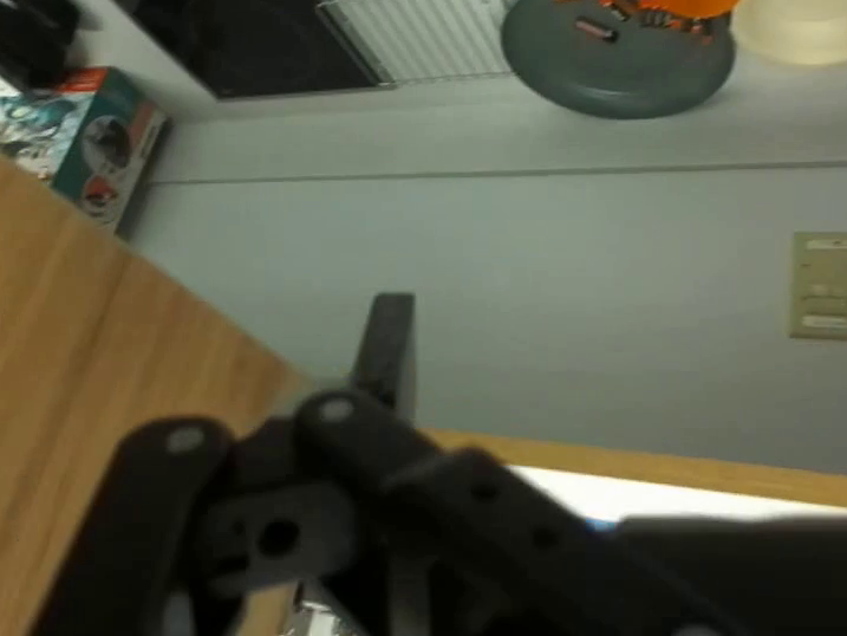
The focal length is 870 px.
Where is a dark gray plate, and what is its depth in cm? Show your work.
Location: (647, 76)
Opposite edges: (502, 38), (730, 38)
Apparent span = 730 - 502 = 228 px
Real span ~ 24.7 cm
Distance = focal length * real span / apparent span = 870 * 24.7 / 228 = 94.2 cm
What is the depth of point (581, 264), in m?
0.994
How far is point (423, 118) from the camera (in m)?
1.193
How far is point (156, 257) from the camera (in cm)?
127.6
